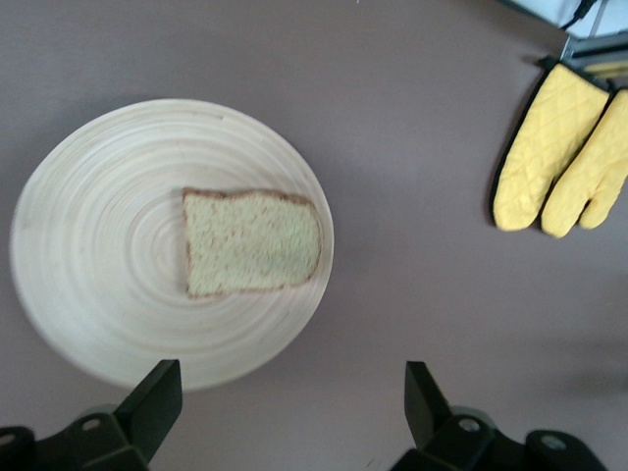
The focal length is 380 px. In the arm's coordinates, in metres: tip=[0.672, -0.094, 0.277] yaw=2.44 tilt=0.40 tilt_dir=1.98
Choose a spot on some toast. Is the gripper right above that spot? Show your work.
Toast: at (250, 242)
Going straight down, the gripper lands at: (219, 242)
Error right in the image ~ 0.032 m
Error up in the image ~ -0.003 m
Image right, in the arm's axes = (cos(yaw), sin(yaw)) = (cos(2.44), sin(2.44)) = (-0.764, 0.645)
Image up, in the arm's axes = (-sin(yaw), cos(yaw)) = (-0.645, -0.764)
Move = error right * image right + error up * image up = 0.032 * (-0.764, 0.645) + (-0.003) * (-0.645, -0.764) = (-0.023, 0.023) m
Target = tip + move = (0.672, -0.094) + (-0.023, 0.023) = (0.649, -0.071) m
Distance to move = sqrt((-0.023)**2 + 0.023**2) = 0.033 m
Lined up (within 0.02 m)? 0.033 >= 0.02, so no
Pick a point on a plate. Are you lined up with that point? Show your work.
Plate: at (88, 246)
Going straight down, the gripper lands at: (219, 242)
Error right in the image ~ -0.123 m
Error up in the image ~ 0.006 m
Image right, in the arm's axes = (cos(yaw), sin(yaw)) = (cos(2.44), sin(2.44)) = (-0.764, 0.645)
Image up, in the arm's axes = (-sin(yaw), cos(yaw)) = (-0.645, -0.764)
Move = error right * image right + error up * image up = -0.123 * (-0.764, 0.645) + 0.006 * (-0.645, -0.764) = (0.090, -0.084) m
Target = tip + move = (0.672, -0.094) + (0.090, -0.084) = (0.762, -0.178) m
Distance to move = sqrt(0.090**2 + (-0.084)**2) = 0.123 m
Lined up (within 0.02 m)? 0.123 >= 0.02, so no
